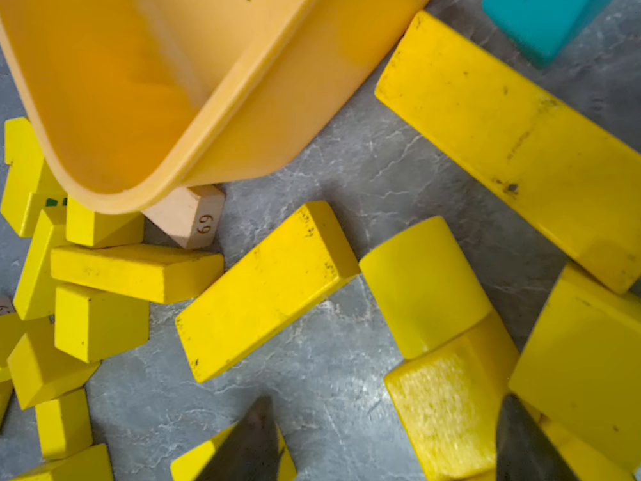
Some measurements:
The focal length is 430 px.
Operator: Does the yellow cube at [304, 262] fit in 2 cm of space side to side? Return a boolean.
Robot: False
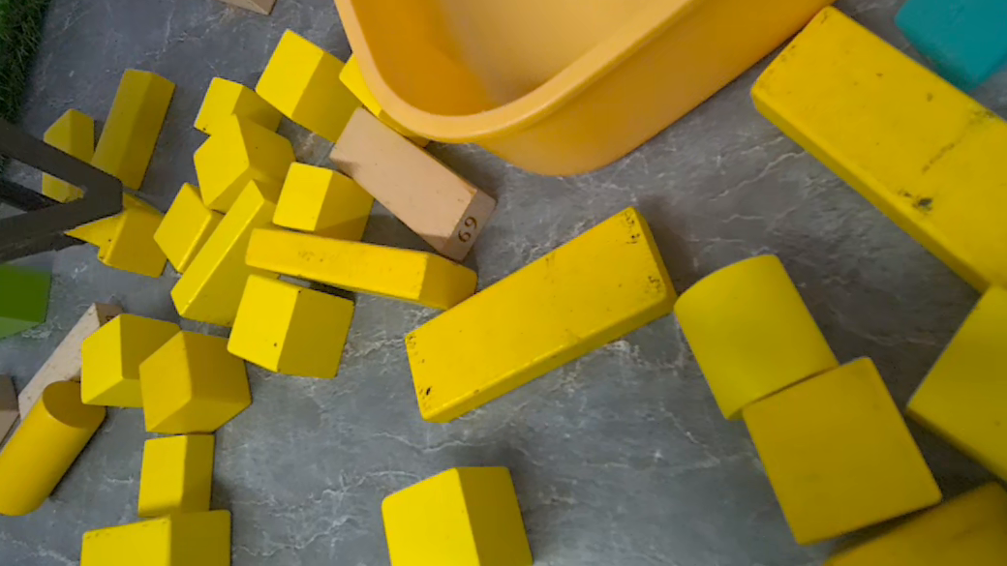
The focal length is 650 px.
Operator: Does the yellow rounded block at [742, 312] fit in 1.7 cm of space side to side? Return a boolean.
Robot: False
